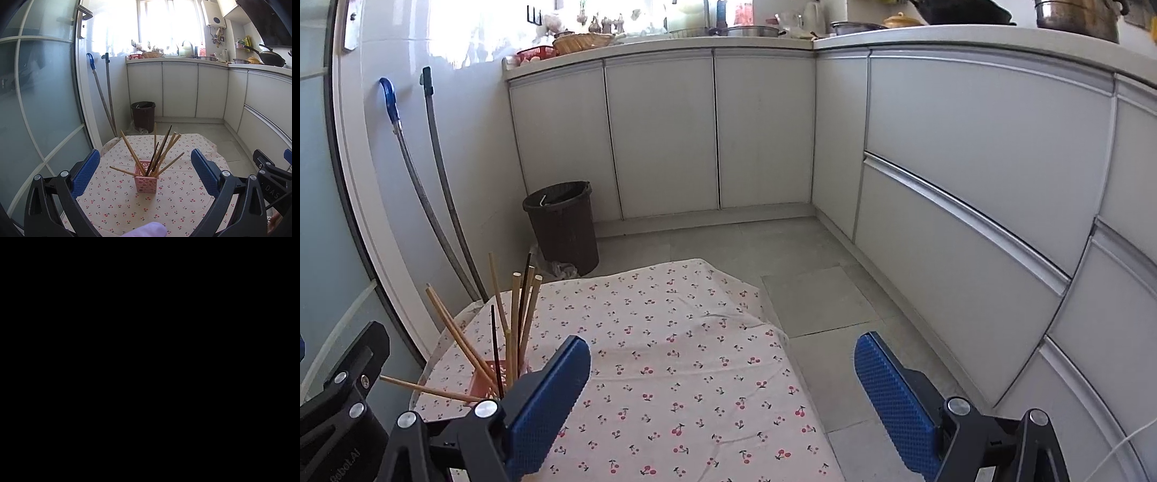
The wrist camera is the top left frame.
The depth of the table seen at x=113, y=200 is 296 mm.
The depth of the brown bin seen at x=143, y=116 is 1089 mm.
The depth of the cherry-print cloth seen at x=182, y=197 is 297 mm.
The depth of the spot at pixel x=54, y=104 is 280 mm.
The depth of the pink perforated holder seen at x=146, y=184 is 308 mm.
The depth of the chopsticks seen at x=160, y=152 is 330 mm.
